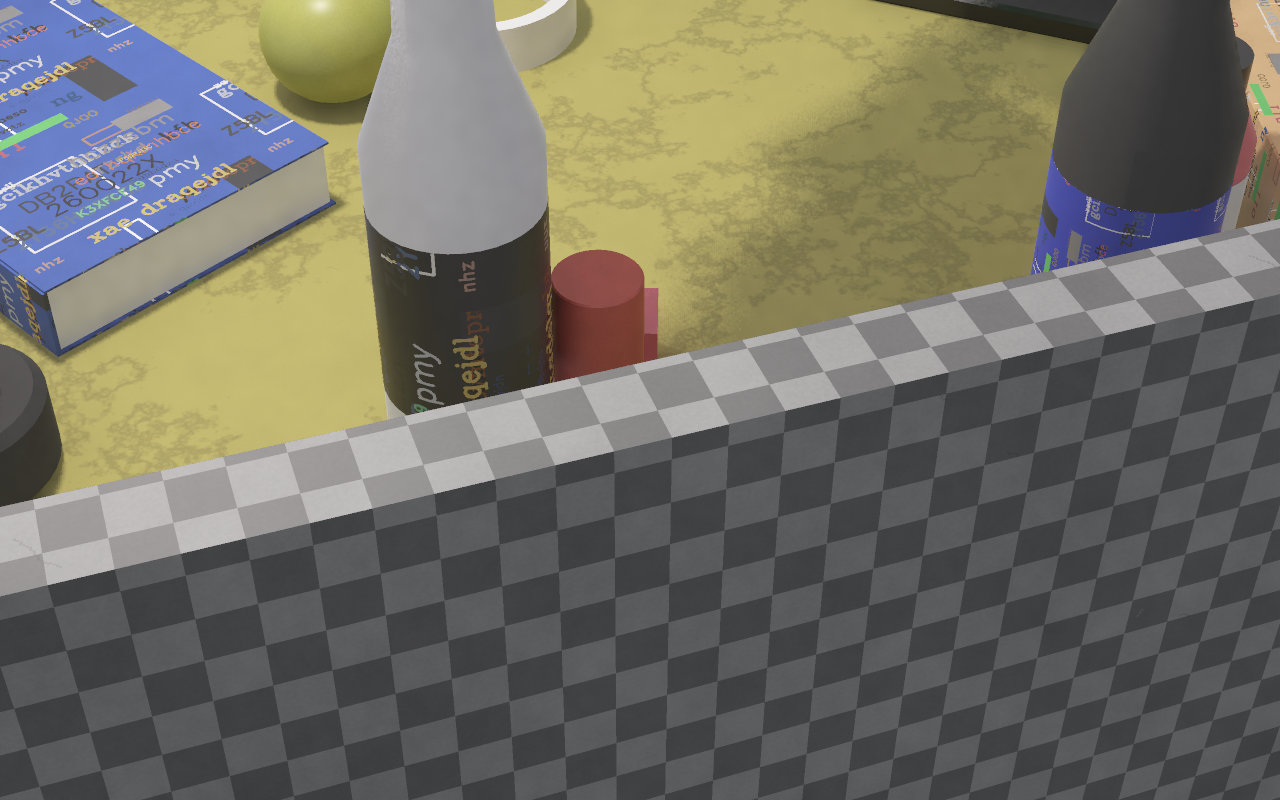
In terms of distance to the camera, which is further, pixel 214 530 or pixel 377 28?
pixel 377 28

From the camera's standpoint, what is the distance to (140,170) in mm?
790

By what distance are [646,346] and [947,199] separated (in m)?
0.180

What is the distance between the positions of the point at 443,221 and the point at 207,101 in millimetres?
267

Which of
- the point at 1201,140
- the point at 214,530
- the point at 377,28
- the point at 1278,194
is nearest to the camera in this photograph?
the point at 214,530

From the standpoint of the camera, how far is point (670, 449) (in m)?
0.328

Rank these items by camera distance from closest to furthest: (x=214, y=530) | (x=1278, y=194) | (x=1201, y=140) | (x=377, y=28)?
1. (x=214, y=530)
2. (x=1201, y=140)
3. (x=1278, y=194)
4. (x=377, y=28)

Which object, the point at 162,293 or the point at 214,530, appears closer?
the point at 214,530

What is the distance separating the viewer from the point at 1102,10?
3.037 ft

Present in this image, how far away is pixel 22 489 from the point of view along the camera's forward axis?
0.681m

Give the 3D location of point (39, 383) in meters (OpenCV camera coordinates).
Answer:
(-0.213, -0.006, 0.689)

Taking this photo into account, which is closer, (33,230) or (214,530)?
(214,530)

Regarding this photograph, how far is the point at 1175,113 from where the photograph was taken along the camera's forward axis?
60.9 centimetres

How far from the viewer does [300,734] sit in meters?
0.343

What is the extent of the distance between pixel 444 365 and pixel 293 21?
26.8 centimetres

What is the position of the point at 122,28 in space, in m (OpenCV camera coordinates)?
(-0.232, -0.167, 0.873)

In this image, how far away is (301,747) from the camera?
34.5cm

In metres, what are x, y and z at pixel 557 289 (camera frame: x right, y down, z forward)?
(-0.028, -0.038, 0.669)

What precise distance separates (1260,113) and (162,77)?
457 mm

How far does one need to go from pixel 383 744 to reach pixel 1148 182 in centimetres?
36.6

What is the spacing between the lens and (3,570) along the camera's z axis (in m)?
0.303

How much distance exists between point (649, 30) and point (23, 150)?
30.0 cm

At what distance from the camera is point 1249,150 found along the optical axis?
0.718 meters
